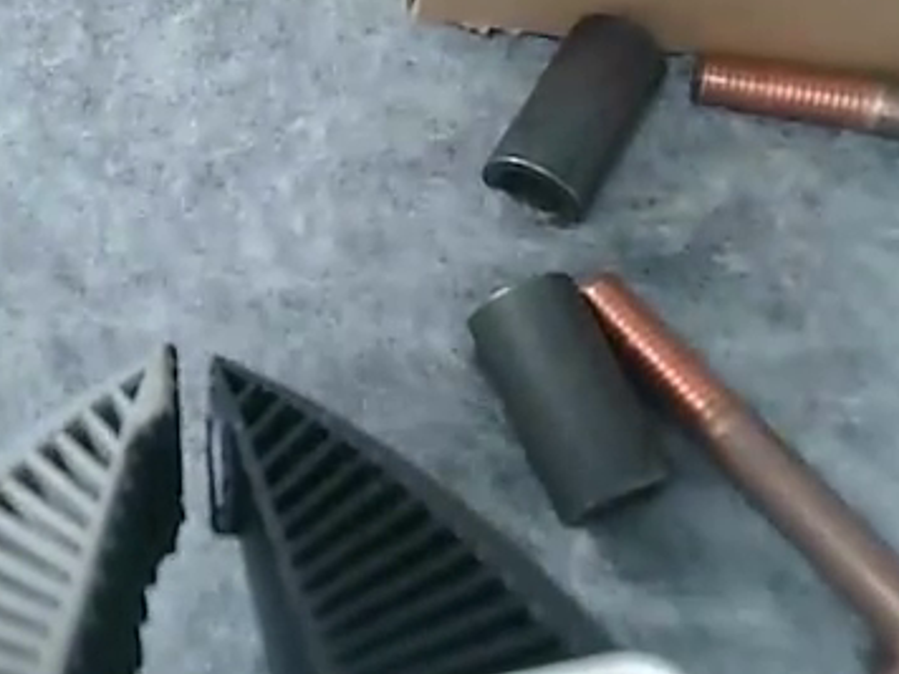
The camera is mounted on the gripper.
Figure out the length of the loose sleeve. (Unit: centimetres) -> Approx. 3.5 centimeters
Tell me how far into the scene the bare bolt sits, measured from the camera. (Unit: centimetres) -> Approx. 18.4 centimeters
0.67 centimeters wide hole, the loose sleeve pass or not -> No
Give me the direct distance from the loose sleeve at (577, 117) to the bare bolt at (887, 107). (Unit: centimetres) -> Approx. 5.2 centimeters
